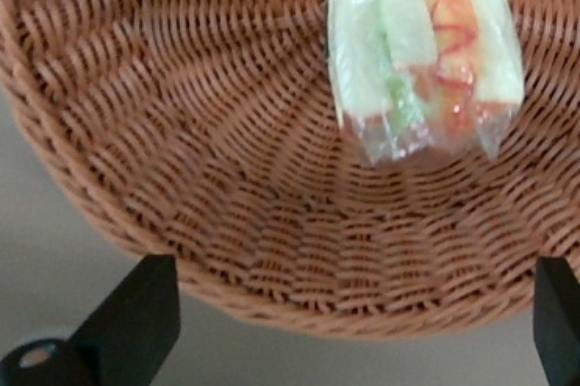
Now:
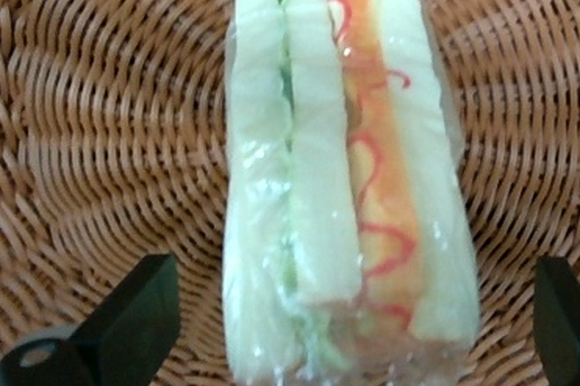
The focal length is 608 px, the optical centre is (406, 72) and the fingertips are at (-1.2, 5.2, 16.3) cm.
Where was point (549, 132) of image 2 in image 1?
[579, 4]
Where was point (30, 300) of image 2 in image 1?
[149, 140]
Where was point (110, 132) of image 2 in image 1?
[211, 0]
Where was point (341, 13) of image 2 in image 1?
out of view
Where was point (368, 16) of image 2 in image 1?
out of view
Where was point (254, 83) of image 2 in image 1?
out of view
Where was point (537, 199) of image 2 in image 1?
[567, 63]
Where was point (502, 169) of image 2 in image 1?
[538, 36]
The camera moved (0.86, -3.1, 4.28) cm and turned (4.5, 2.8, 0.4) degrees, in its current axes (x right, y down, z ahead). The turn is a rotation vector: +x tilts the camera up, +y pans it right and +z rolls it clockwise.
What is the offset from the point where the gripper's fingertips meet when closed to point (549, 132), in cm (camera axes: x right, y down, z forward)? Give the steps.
Match in image 1: (579, 4)
Lens distortion: small
With the camera's turn undone = (579, 4) rotated by (-4.5, -2.8, -0.4) degrees = (546, 52)
Parallax in y = 52 − 132 = -80 px
Pixels from centre = 52 − 72 = -20 px
Depth = (focal length × move down − pixels from centre × move ahead) / parallax = (608 × (-3.1) − (-20) × 4.28) / (-80) = (-1884.8 − (-85.6)) / (-80) = -1799.2 / (-80) = 22.5 cm
Right of the camera = (x − centre x) × depth / focal length = (549 − 406) × 22.5 / 608 = 5.3 cm
Down from the camera = (y − centre y) × depth / focal length = (132 − 72) × 22.5 / 608 = 2.2 cm
From the fingertips = (right, down, depth) − fingertips = (5.3, 2.2, 22.5) − (-1.2, 5.2, 16.3) = (6.5, -3.0, 6.2) cm
If I closed now, would that point be between the fingertips? no
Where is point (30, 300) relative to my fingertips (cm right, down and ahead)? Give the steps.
Match in image 1: (149, 140)
Lens distortion: small
With the camera's turn undone = (149, 140) rotated by (-4.5, -2.8, -0.4) degrees = (110, 193)
Parallax in y = 193 − 300 = -107 px
Pixels from centre = 193 − 72 = 121 px
Depth = (focal length × move down − pixels from centre × move ahead) / parallax = (608 × (-3.1) − 121 × 4.28) / (-107) = (-1884.8 − 517.88) / (-107) = -2402.68 / (-107) = 22.5 cm
Right of the camera ≈ -14.1 cm
Down from the camera ≈ 8.5 cm
From the fingertips = (right, down, depth) − fingertips = (-14.1, 8.5, 22.5) − (-1.2, 5.2, 16.3) = (-12.9, 3.3, 6.2) cm
If I closed now, would that point be between the fingertips? no
